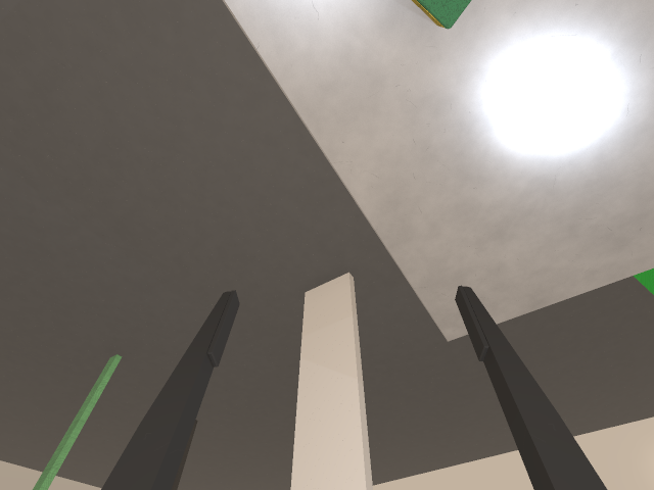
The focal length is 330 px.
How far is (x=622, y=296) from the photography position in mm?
1875

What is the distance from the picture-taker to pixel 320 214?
5.002ft

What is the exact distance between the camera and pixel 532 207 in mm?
407

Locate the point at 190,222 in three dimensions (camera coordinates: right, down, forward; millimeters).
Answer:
(-626, -107, 1554)

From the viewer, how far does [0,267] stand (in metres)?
1.730

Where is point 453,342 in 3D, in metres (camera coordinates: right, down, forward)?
(0.859, 0.660, 2.147)

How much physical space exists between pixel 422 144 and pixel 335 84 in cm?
11.4

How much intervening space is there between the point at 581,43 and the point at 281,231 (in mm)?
1373

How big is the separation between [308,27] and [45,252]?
193.3 cm

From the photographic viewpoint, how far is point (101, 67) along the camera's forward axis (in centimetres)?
116.4

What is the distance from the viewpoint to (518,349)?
220.6 centimetres

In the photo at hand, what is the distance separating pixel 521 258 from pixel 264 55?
42.6cm

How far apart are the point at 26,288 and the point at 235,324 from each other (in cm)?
107.5

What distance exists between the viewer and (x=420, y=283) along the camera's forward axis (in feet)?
1.613

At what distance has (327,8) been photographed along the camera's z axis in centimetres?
28.5

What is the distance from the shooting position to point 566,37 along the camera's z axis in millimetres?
292

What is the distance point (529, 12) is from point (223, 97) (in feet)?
3.725

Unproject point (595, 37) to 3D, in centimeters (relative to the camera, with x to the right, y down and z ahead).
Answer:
(25.4, -19.7, 29.1)
